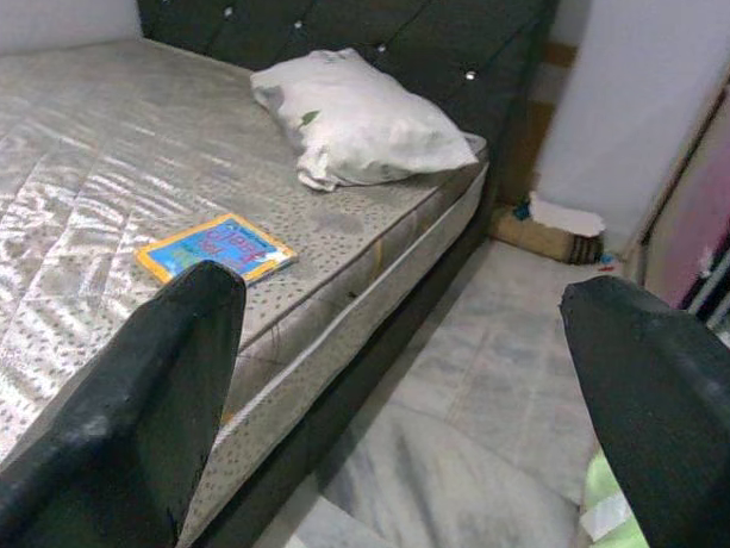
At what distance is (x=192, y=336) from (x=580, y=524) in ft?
3.188

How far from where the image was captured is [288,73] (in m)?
1.145

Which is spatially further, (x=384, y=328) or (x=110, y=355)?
(x=384, y=328)

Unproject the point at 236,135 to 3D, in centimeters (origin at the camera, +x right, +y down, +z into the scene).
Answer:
(-29.2, -31.4, 110.1)

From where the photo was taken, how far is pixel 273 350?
0.612m

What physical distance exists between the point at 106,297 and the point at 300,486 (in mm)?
473

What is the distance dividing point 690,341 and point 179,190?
35.13 inches

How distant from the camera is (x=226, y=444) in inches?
22.34

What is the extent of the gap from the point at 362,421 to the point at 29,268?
2.078ft

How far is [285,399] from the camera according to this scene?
0.657m

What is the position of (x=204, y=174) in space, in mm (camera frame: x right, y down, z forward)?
(-305, -188, 922)

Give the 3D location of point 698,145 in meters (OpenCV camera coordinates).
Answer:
(0.905, -0.348, 1.323)

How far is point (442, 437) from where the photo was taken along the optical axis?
0.979 meters

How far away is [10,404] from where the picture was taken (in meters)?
0.490

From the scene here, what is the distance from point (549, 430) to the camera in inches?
40.08

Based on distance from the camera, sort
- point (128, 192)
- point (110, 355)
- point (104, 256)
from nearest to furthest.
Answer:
point (110, 355) < point (104, 256) < point (128, 192)

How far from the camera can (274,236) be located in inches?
30.68

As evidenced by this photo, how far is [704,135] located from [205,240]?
1.328m

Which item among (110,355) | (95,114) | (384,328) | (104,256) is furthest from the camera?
(95,114)

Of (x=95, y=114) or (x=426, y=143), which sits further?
(x=95, y=114)

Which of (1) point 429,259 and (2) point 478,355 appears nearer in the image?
(1) point 429,259

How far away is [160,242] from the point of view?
2.376 feet

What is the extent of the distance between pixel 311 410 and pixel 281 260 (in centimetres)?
24.4
